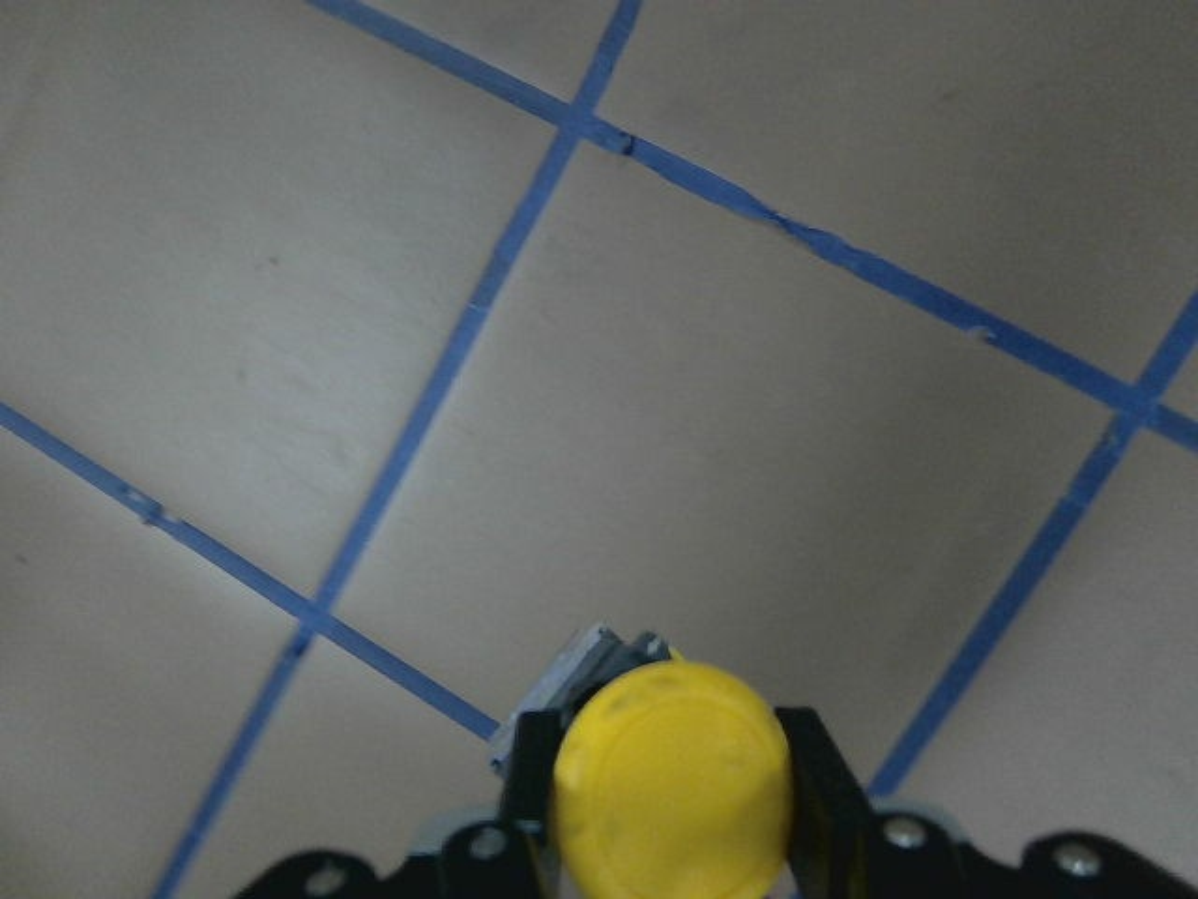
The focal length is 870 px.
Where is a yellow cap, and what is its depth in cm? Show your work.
Location: (671, 772)
Opposite edges: (555, 780), (788, 780)
Apparent size = 788 - 555 = 233 px
Real size ~ 3.7 cm
Distance = focal length * real size / apparent size = 870 * 3.7 / 233 = 13.8 cm
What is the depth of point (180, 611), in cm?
41.1
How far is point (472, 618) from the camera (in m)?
0.381
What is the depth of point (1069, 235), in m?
0.318
